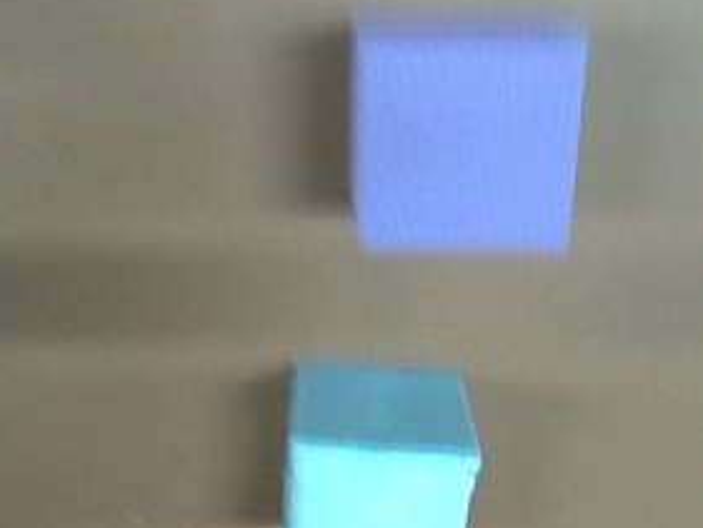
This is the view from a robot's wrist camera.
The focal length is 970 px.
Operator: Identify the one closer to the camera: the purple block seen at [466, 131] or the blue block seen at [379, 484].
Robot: The purple block.
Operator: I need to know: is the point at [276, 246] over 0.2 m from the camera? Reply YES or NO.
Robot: YES.
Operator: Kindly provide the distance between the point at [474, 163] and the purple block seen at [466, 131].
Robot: ~0.010 m.
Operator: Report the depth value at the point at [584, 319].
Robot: ~0.360 m.
